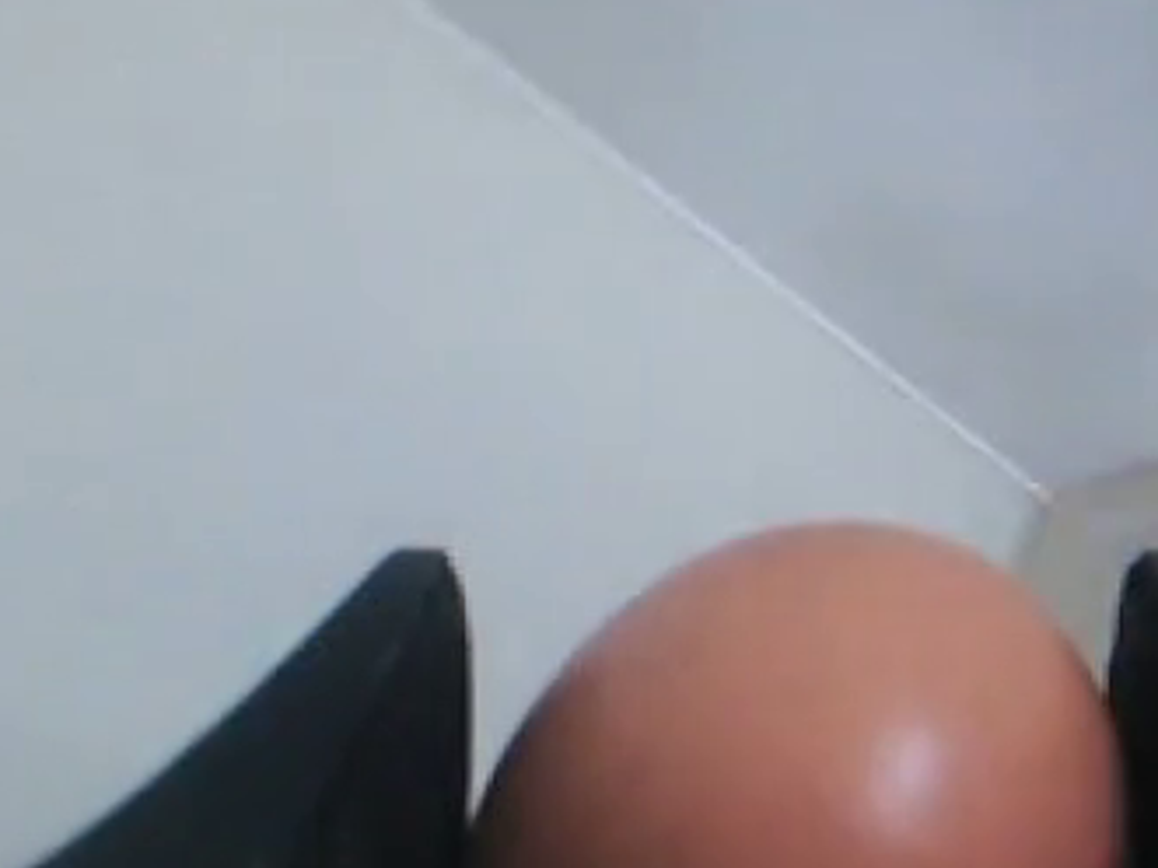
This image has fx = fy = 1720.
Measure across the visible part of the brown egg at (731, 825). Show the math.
True size ≈ 3.9 cm
Opposite edges: (477, 825), (1121, 825)
Apparent size = 1121 - 477 = 644 px
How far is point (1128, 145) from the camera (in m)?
0.597
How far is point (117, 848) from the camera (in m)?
0.080
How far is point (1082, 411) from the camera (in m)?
0.741
